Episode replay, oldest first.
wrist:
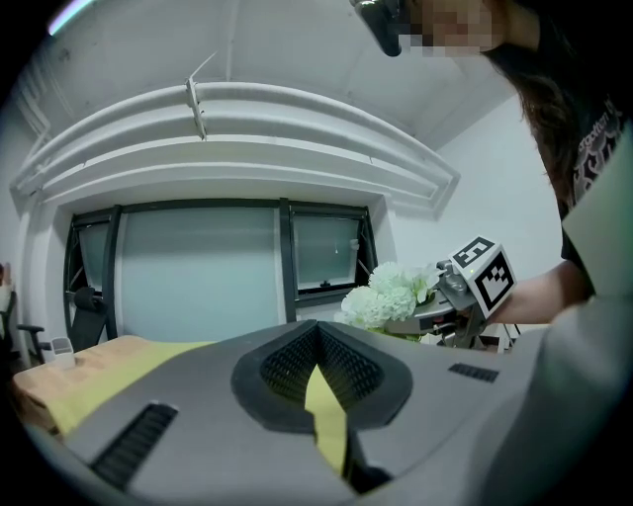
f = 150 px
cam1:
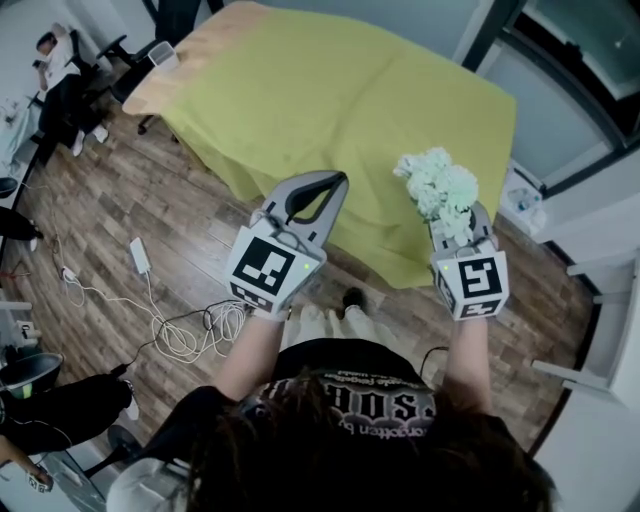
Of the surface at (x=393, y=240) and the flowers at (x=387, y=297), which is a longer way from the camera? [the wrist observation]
the surface at (x=393, y=240)

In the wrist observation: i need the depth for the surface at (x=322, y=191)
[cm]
121.7 centimetres

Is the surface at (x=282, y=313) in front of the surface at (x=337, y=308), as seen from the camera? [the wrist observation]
yep

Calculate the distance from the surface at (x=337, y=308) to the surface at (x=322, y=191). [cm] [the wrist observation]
105.8 centimetres

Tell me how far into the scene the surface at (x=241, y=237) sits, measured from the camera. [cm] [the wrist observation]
118.5 centimetres

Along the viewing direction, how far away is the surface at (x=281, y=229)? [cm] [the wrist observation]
121.5 centimetres

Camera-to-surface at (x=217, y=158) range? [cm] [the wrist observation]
89.0 centimetres

